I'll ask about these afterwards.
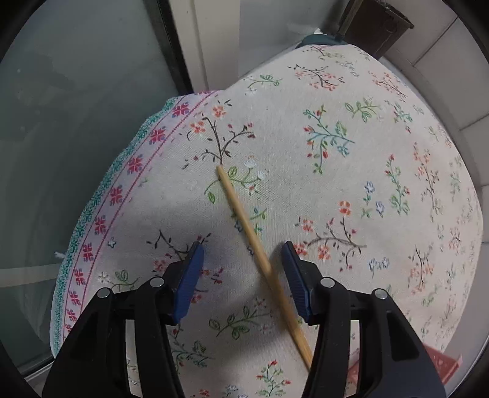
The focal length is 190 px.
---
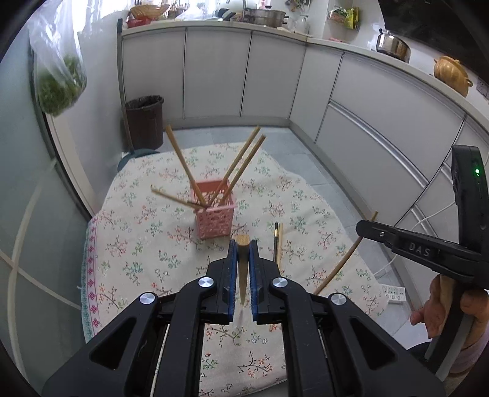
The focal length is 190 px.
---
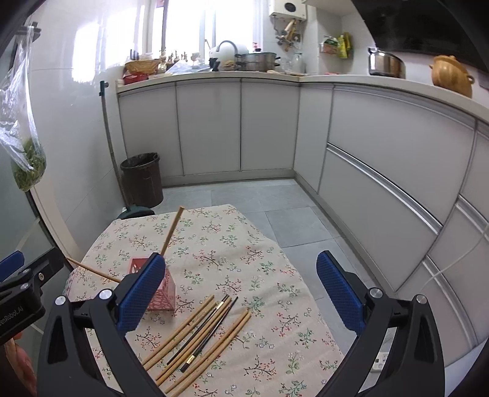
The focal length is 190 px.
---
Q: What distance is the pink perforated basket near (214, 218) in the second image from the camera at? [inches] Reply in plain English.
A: Measured from the camera, the pink perforated basket near (214, 218) in the second image is 14 inches away.
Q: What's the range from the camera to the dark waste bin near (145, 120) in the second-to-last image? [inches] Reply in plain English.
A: The distance between the camera and the dark waste bin near (145, 120) in the second-to-last image comes out to 34 inches.
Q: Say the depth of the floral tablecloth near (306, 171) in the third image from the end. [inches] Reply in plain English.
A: Looking through the camera, the floral tablecloth near (306, 171) in the third image from the end is about 5 inches away.
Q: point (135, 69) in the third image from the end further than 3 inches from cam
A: yes
